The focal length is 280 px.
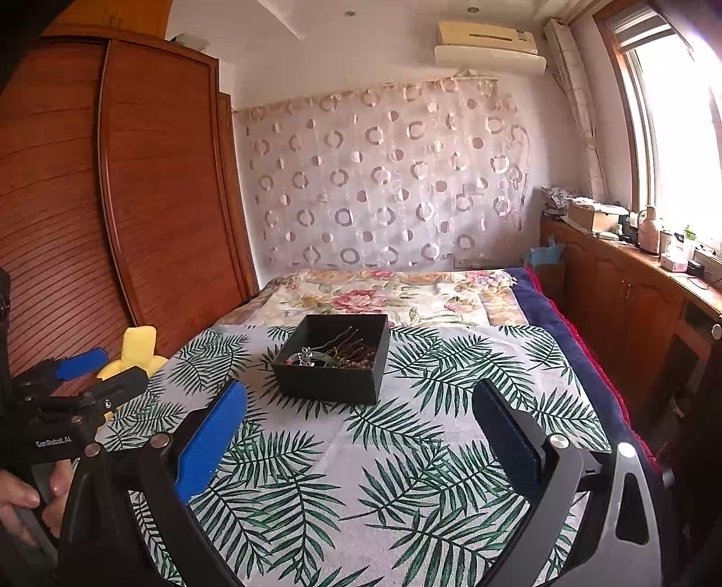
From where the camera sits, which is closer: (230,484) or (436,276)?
(230,484)

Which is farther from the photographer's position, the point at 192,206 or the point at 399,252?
the point at 399,252

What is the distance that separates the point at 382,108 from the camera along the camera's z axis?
171.8cm

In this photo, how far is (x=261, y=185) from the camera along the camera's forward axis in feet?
6.988

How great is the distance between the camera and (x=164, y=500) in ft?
0.135

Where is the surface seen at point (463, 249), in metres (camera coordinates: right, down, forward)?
(0.822, -0.430, 2.067)

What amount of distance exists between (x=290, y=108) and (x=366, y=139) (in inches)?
27.74

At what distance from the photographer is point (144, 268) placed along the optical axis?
0.802 metres

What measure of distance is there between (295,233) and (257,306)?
119.5cm

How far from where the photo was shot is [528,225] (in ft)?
6.063

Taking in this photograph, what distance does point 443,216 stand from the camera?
6.561 ft

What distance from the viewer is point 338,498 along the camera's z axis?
0.209 m

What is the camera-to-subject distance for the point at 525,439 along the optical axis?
0.065 m

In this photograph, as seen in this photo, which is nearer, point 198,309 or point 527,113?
point 198,309

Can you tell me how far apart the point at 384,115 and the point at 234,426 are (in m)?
2.218

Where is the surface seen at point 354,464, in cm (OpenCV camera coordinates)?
(-0.5, 15.9, 24.4)

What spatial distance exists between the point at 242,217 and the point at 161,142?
56.78 inches

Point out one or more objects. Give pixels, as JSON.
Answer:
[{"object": "jewelry", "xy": [336, 354]}]
